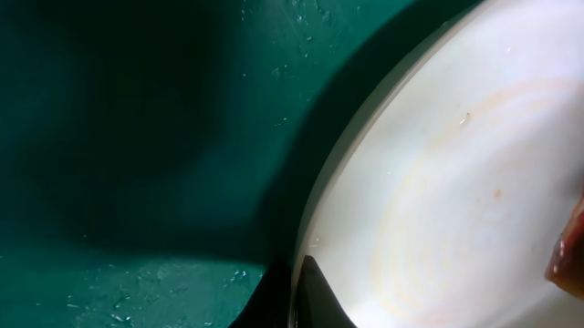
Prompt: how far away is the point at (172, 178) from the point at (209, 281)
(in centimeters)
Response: 3.7 centimeters

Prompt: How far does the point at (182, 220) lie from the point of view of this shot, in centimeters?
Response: 8.2 centimeters

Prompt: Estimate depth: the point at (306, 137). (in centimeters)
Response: 8.1 centimeters

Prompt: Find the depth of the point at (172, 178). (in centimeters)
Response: 7.6 centimeters

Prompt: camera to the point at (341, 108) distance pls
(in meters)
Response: 0.081 meters

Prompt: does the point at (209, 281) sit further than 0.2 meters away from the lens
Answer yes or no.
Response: no

